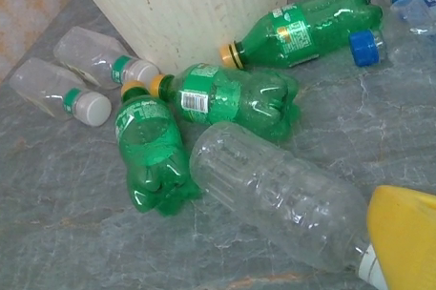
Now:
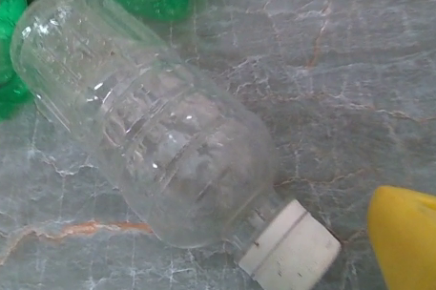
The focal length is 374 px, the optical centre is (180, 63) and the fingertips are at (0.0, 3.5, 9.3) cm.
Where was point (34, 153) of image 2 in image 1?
[197, 235]
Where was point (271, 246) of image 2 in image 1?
[371, 263]
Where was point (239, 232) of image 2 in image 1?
[353, 252]
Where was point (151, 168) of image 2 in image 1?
[296, 215]
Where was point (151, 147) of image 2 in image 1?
[294, 203]
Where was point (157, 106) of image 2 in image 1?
[292, 181]
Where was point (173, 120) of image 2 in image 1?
[303, 187]
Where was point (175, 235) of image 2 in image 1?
[315, 258]
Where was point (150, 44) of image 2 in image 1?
[277, 150]
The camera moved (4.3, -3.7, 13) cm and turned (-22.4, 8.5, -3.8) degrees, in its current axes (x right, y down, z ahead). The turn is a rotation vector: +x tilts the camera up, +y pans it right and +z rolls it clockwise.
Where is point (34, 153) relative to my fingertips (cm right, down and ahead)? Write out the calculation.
Match in image 1: (197, 235)
Lens distortion: small
Corrected for the turn = (197, 235) rotated by (22.4, -8.5, 3.8) degrees = (136, 77)
Parallax in x = 136 − 34 = 102 px
Pixels from centre = 136 − 180 = -44 px
Depth = (focal length × move right − pixels from centre × move ahead) ÷ parallax = (374 × 4.3 − (-44) × 13) ÷ 102 = (1608.2 − (-572)) ÷ 102 = 2180.2 ÷ 102 = 21.4 cm
Right of the camera = (x − centre x) × depth ÷ focal length = (34 − 180) × 21.4 ÷ 374 = -8.4 cm
Down from the camera = (y − centre y) × depth ÷ focal length = (153 − 63) × 21.4 ÷ 374 = 5.1 cm
Offset = (right, down, depth) − fingertips = (-8.4, 5.1, 21.4) − (0.0, 3.5, 9.3) = (-8.4, 1.6, 12.1) cm
Between the fingers? no
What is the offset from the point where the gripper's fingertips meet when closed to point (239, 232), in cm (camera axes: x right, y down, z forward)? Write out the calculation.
Match in image 1: (353, 252)
Lens distortion: small
Corrected for the turn = (353, 252) rotated by (22.4, -8.5, 3.8) degrees = (269, 94)
Parallax in y = 94 − 232 = -138 px
Pixels from centre = 94 − 63 = 31 px
Depth = (focal length × move down − pixels from centre × move ahead) ÷ parallax = (374 × (-3.7) − 31 × 13) ÷ (-138) = (-1383.8 − 403) ÷ (-138) = -1786.8 ÷ (-138) = 12.9 cm
Right of the camera = (x − centre x) × depth ÷ focal length = (239 − 180) × 12.9 ÷ 374 = 2.0 cm
Down from the camera = (y − centre y) × depth ÷ focal length = (232 − 63) × 12.9 ÷ 374 = 5.8 cm
Offset = (right, down, depth) − fingertips = (2.0, 5.8, 12.9) − (0.0, 3.5, 9.3) = (2.0, 2.3, 3.6) cm
Between the fingers? no
